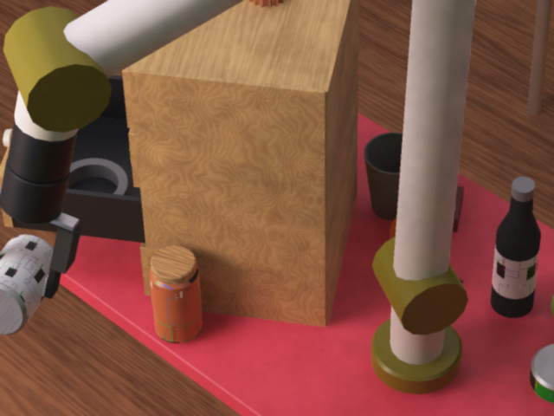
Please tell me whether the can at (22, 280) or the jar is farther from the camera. the jar
